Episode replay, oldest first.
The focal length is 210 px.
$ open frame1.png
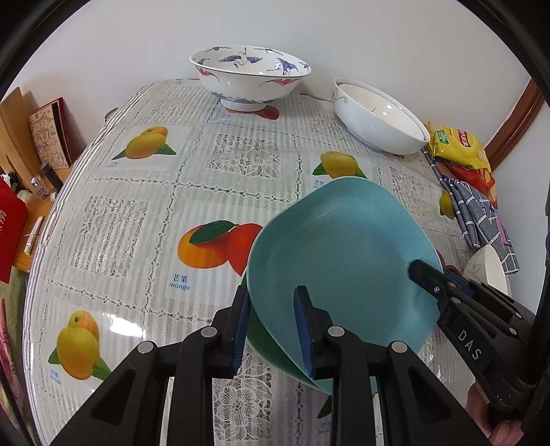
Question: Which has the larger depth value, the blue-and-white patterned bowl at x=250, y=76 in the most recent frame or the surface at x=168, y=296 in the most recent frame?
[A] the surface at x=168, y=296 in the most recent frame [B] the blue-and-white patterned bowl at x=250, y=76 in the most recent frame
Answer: [B]

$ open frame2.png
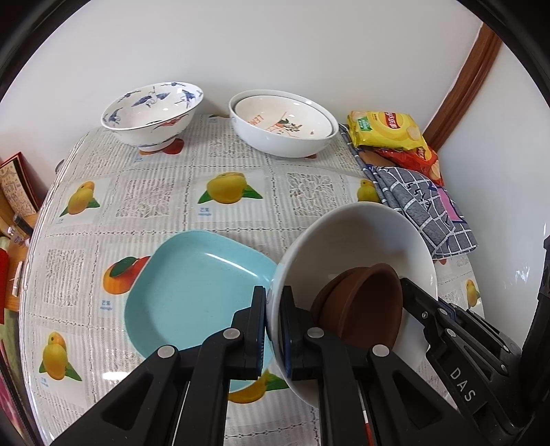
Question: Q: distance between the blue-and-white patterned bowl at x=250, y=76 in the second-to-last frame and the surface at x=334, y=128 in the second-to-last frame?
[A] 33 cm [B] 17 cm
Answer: [B]

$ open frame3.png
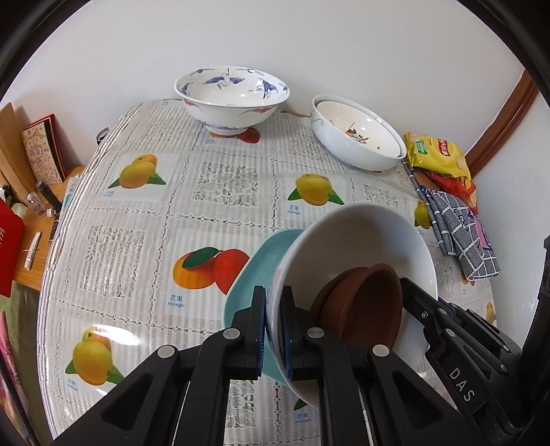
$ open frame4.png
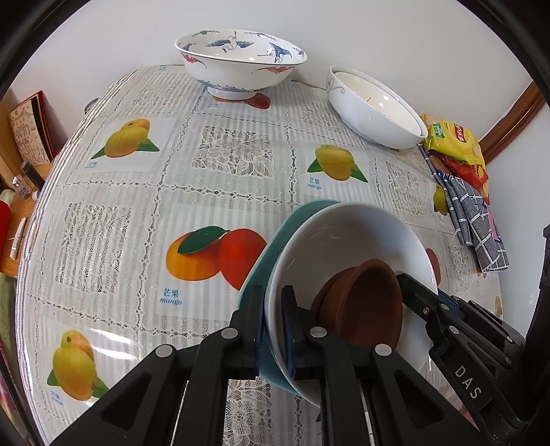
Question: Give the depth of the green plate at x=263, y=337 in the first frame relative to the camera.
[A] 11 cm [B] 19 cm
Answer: [A]

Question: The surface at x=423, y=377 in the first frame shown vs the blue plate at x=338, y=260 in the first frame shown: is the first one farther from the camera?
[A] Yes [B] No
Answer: [B]

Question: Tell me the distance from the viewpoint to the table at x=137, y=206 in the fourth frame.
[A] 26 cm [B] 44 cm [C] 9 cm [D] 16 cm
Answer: [D]

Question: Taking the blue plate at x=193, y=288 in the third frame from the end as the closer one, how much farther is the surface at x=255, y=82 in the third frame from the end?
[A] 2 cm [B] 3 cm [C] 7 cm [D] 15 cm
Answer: [D]

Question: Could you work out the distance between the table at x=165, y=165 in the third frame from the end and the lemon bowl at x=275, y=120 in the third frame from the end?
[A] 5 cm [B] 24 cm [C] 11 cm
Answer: [B]

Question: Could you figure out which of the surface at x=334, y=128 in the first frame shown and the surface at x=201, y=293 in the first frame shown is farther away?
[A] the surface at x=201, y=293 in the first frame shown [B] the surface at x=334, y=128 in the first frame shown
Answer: [B]

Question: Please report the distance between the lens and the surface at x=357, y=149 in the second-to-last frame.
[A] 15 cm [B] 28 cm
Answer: [B]

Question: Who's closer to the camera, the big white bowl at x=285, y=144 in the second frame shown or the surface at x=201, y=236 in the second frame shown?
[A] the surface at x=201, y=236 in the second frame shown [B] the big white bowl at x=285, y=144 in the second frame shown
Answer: [A]

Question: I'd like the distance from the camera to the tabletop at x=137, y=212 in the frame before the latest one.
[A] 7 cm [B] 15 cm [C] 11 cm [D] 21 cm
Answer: [D]

